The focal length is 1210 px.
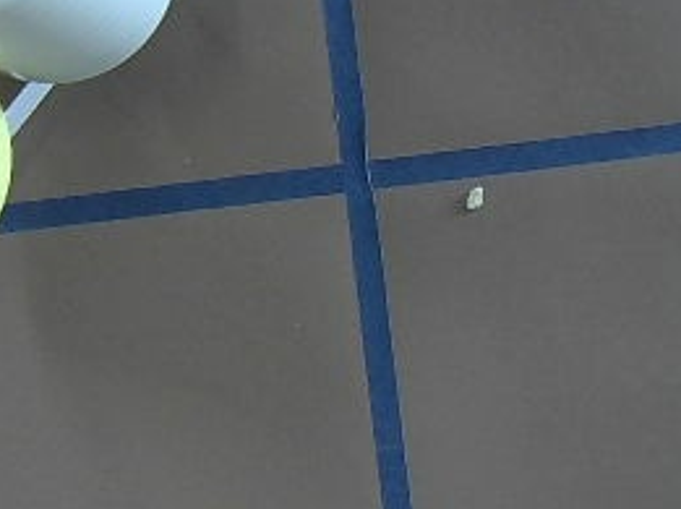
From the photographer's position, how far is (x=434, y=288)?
1.357ft

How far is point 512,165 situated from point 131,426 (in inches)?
6.21

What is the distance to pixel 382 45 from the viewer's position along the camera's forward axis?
1.382 ft

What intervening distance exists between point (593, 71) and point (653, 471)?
0.137m

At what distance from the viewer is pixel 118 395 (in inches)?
16.61

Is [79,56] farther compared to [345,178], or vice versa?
[345,178]

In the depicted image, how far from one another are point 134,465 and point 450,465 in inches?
4.27

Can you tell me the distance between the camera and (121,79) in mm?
429

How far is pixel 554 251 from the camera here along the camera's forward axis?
41.0 cm

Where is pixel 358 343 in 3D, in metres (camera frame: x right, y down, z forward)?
(0.006, 0.030, 0.415)

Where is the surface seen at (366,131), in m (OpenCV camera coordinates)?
(0.009, -0.041, 0.420)

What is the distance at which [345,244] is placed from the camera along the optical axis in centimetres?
41.8

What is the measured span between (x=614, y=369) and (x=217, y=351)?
0.445 ft

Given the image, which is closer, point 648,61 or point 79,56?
point 79,56

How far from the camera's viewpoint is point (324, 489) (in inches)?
16.25

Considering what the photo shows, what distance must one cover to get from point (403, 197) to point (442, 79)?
4.2 centimetres

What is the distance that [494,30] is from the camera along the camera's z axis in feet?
1.371

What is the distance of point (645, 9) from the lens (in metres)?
0.413

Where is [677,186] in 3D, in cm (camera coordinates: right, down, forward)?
(11.4, -2.3, 40.8)

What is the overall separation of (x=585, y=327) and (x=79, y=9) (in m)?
0.196

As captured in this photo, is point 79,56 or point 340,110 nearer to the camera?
point 79,56
